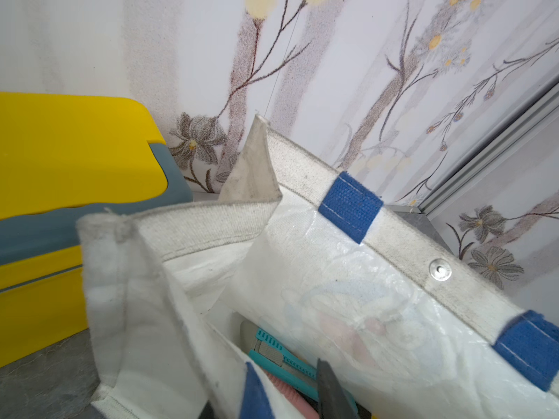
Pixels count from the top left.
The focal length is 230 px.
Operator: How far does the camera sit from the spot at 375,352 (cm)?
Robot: Estimated at 19.7 cm.
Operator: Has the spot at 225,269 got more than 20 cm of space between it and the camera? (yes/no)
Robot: No.
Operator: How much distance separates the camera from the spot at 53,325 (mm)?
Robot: 192 mm, roughly.
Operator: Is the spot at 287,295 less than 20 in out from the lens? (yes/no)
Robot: Yes.
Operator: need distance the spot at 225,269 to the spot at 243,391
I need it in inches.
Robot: That's roughly 2.7 in.
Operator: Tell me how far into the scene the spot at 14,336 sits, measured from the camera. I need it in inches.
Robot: Somewhere near 6.9 in.
